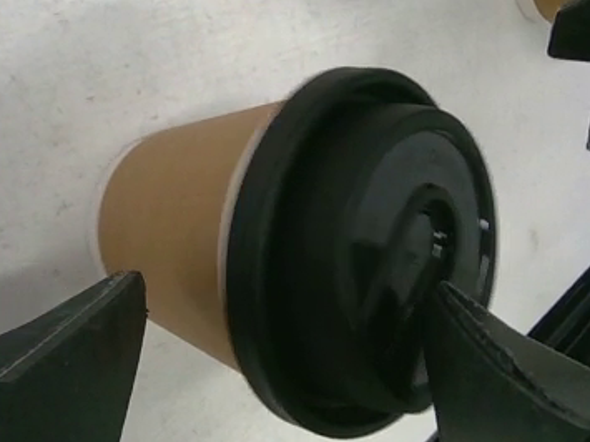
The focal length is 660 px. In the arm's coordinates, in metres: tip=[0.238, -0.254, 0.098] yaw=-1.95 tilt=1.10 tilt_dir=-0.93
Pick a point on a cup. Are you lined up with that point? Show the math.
Cup: at (175, 228)
Going straight down, the gripper lands at: (282, 292)
Error right in the image ~ -0.012 m
Error up in the image ~ 0.014 m
Image right, in the arm's axes = (cos(yaw), sin(yaw)) = (cos(-1.95), sin(-1.95)) = (-0.370, -0.929)
Image up, in the arm's axes = (-sin(yaw), cos(yaw)) = (0.929, -0.370)
Move = error right * image right + error up * image up = -0.012 * (-0.370, -0.929) + 0.014 * (0.929, -0.370) = (0.017, 0.006) m
Target = tip + move = (0.238, -0.254) + (0.017, 0.006) = (0.255, -0.248) m
Distance to move = sqrt(0.017**2 + 0.006**2) = 0.018 m
Lined up (within 0.02 m)? 0.018 < 0.02, so yes
